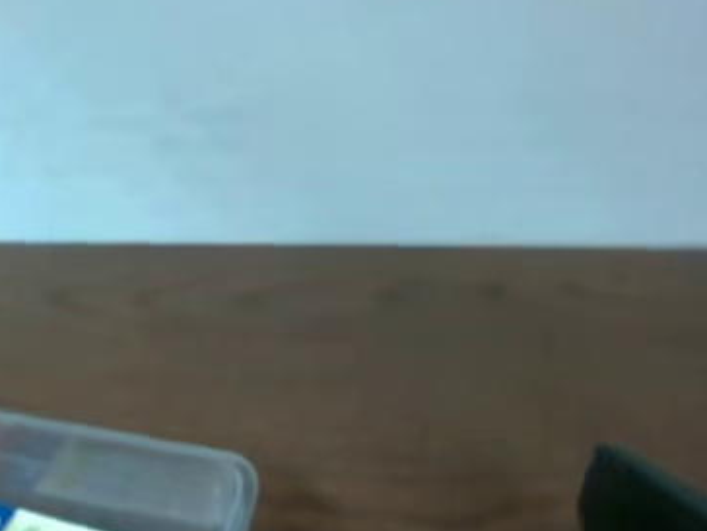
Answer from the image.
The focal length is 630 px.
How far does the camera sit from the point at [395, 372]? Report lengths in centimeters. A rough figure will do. 51 cm.
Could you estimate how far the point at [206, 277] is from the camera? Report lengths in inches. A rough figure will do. 25 in.
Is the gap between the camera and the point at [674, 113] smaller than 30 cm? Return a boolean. False
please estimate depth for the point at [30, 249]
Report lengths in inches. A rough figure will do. 27 in.
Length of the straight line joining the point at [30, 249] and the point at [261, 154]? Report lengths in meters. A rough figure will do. 0.30 m.
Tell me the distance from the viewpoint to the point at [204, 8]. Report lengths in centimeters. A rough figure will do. 55 cm.
